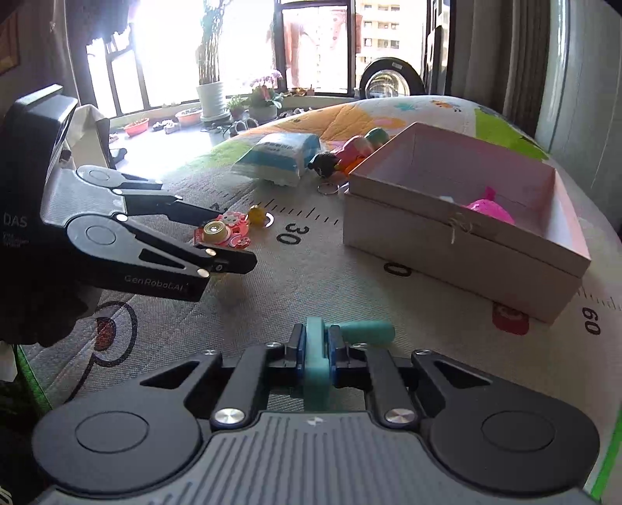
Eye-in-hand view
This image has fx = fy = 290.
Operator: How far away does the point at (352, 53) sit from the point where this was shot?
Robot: Looking through the camera, the point at (352, 53) is about 206.1 centimetres away.
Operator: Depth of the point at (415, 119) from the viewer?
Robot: The z-distance from the camera to the point at (415, 119) is 49.4 centimetres.
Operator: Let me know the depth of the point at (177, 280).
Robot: Seen from the camera, the point at (177, 280) lies at a depth of 14.2 centimetres.
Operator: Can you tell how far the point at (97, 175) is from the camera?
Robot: From where the picture was taken, the point at (97, 175) is about 16.7 centimetres away.
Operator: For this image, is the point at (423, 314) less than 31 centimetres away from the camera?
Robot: yes
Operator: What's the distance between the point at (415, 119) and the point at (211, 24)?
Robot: Going straight from the point at (415, 119) to the point at (211, 24) covers 269.8 centimetres.
